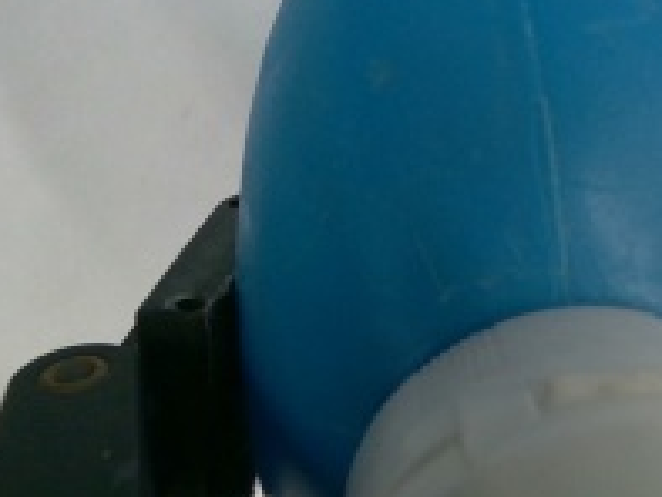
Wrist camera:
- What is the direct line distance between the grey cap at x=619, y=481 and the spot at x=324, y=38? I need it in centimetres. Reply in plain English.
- As the crow flies, the grey cap at x=619, y=481 to the spot at x=324, y=38 is 5.2 cm.
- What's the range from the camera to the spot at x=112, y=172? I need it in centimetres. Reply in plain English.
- In camera coordinates, the spot at x=112, y=172 has a depth of 22.9 cm.
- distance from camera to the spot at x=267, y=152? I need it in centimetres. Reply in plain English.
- The camera is separated from the spot at x=267, y=152 by 8.0 cm.
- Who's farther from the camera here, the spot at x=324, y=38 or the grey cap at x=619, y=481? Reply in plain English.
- Between the spot at x=324, y=38 and the grey cap at x=619, y=481, the one lying at greater depth is the spot at x=324, y=38.
